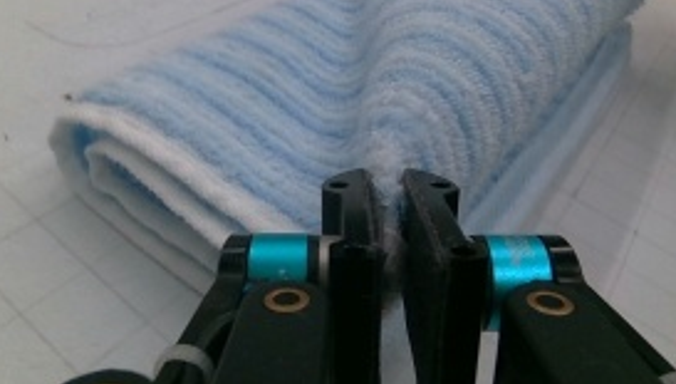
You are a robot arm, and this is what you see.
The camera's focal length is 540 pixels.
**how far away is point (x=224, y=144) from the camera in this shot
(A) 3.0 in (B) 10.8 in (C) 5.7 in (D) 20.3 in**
C

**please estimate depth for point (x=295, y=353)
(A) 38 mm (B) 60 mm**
B

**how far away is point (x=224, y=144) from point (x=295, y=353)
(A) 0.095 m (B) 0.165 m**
A

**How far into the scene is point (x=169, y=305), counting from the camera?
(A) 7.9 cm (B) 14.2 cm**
B

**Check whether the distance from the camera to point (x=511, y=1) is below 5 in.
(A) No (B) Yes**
A

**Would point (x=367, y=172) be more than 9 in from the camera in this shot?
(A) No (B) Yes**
A

